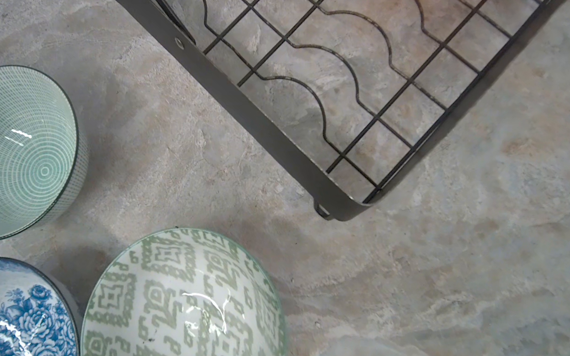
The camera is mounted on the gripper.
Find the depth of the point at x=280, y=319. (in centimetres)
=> 16.8 centimetres
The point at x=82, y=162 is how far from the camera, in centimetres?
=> 18.9 centimetres
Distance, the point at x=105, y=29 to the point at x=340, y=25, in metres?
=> 0.207 metres
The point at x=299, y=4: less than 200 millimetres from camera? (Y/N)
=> N
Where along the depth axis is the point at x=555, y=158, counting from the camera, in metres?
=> 0.266 metres
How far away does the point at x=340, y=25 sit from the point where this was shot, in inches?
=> 11.0 inches
